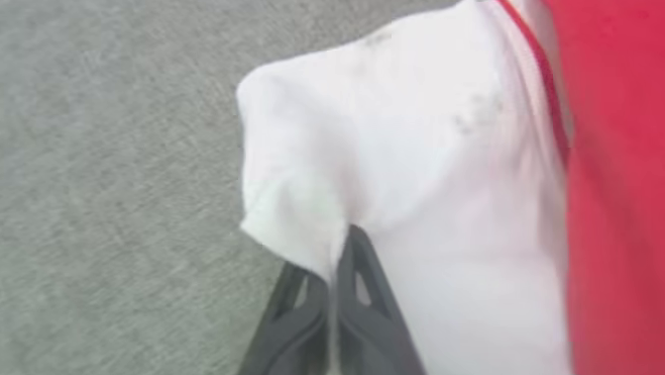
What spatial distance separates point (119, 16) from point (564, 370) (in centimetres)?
16.1

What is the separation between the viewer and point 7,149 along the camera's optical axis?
14.6 centimetres

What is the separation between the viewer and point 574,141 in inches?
4.64

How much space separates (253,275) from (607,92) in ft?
0.323

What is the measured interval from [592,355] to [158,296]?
104 millimetres

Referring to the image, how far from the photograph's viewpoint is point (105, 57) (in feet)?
0.506

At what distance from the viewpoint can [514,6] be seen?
0.140 m

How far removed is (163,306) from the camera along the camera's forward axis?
0.128 m

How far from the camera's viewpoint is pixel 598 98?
0.116m

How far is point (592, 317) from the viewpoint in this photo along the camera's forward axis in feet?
0.341

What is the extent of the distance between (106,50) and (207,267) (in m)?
0.077

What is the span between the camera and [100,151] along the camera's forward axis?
0.470 ft

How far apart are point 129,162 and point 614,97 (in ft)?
0.417

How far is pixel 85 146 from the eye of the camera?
14.4 cm

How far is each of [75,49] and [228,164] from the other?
0.211ft

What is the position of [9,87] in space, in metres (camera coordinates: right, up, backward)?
(-0.098, 0.030, -0.153)

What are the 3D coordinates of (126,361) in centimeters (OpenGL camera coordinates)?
(-5.1, -4.3, -12.4)

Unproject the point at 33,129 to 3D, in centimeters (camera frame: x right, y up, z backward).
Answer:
(-8.7, 1.7, -14.7)
